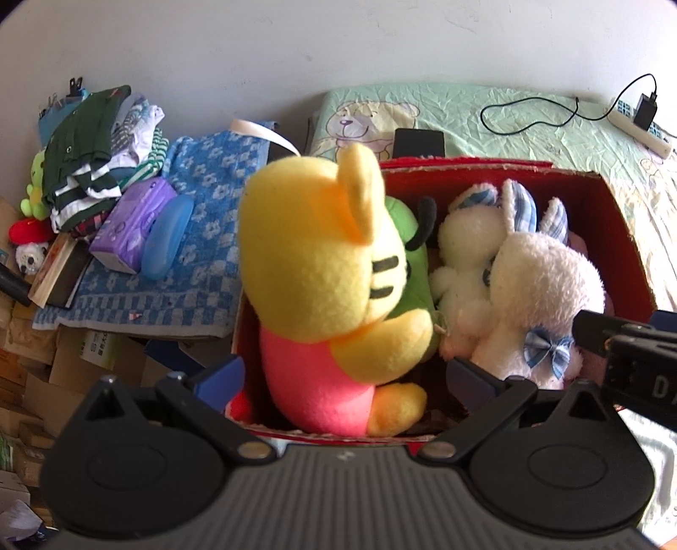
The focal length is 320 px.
Question: From the viewpoint of this shot, is point (x=551, y=90) under 86 centimeters away?
Answer: yes

Question: Compared with point (x=419, y=251), is point (x=450, y=442) closer to the camera?
Answer: yes

Question: closer to camera: point (x=320, y=212) or point (x=237, y=263)? Answer in a sentence.
Answer: Comparing how far point (x=320, y=212) and point (x=237, y=263) are from the camera, the nearer is point (x=320, y=212).

Question: what depth is point (x=527, y=124) at
Answer in a sentence.
Answer: In camera coordinates, point (x=527, y=124) has a depth of 42.0 centimeters.

